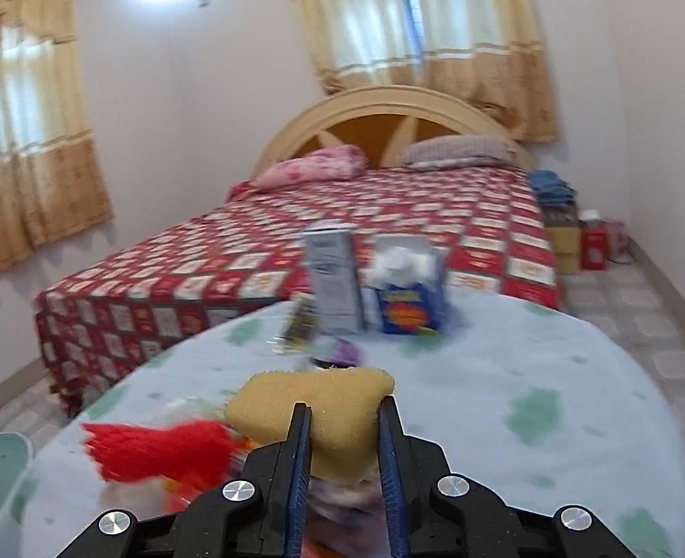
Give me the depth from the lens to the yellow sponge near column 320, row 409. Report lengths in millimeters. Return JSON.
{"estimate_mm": 117}

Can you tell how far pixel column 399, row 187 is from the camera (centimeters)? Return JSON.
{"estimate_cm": 172.6}

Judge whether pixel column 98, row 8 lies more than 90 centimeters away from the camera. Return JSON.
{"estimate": true}

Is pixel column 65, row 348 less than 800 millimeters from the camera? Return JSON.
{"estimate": false}

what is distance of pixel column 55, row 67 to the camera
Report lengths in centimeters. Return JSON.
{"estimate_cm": 184.4}

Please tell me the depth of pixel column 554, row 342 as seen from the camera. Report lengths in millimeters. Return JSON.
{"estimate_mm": 376}

